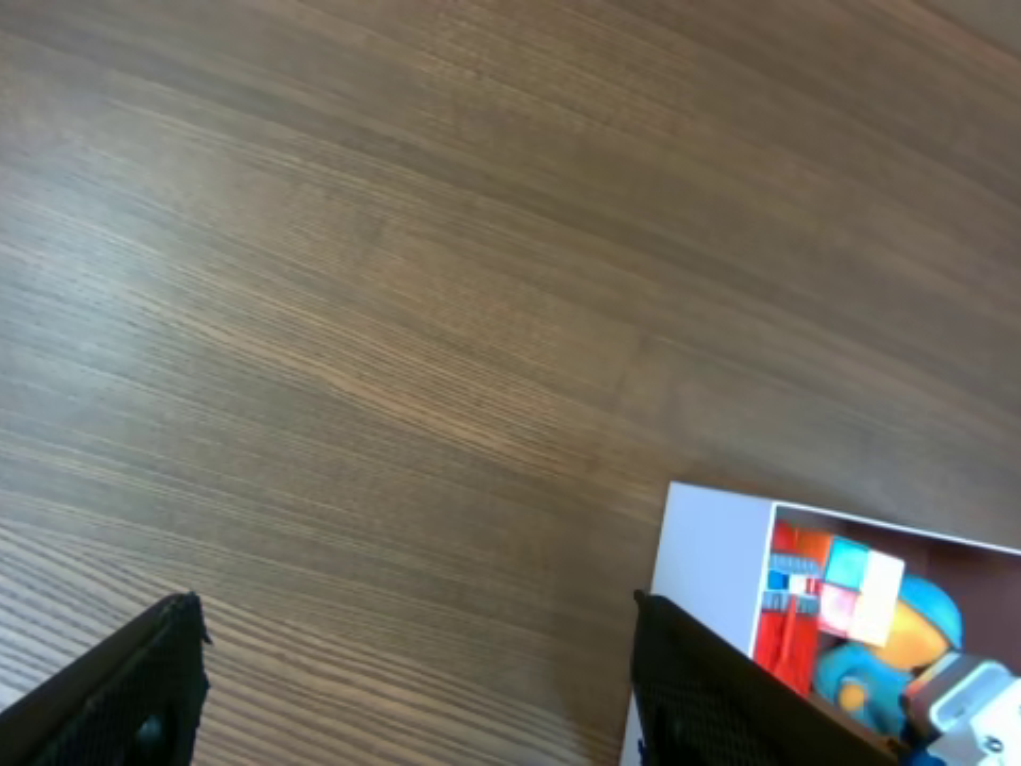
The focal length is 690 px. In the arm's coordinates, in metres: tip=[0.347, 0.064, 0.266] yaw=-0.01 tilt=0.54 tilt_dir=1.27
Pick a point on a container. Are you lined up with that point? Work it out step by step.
Container: at (709, 564)
Spot straight below the gripper: (330, 478)
Offset right in the picture: about 0.186 m
Offset up in the picture: about -0.039 m
Picture right, in the arm's axes = (cos(yaw), sin(yaw)) = (cos(-0.01), sin(-0.01)) = (1.000, -0.010)
Picture up, in the arm's axes = (-sin(yaw), cos(yaw)) = (0.010, 1.000)
Move = offset right * picture right + offset up * picture up = 0.186 * (1.000, -0.010) + (-0.039) * (0.010, 1.000) = (0.186, -0.041) m
New position = tip + move = (0.347, 0.064) + (0.186, -0.041) = (0.533, 0.023) m
Distance to move = sqrt(0.186^2 + (-0.041)^2) = 0.190 m
Lined up (within 0.02 m)? 0.190 >= 0.02, so no
